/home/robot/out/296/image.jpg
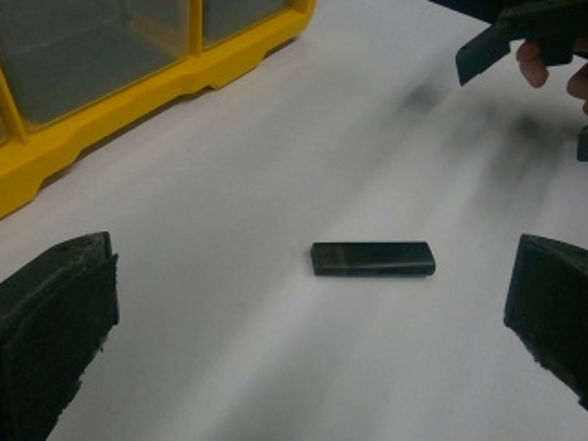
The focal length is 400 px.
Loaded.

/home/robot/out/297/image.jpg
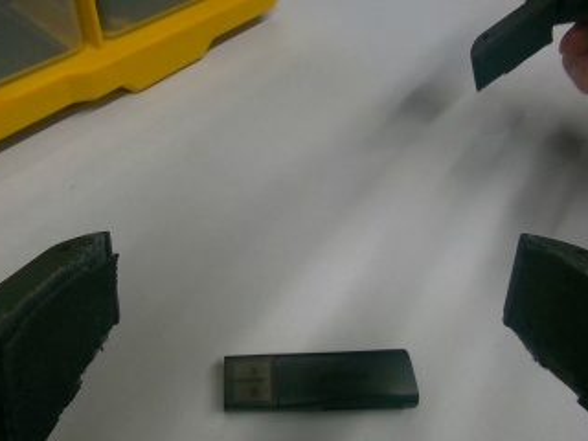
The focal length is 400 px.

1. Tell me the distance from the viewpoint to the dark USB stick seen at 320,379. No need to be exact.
12 centimeters
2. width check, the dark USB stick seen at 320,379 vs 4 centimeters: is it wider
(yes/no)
no
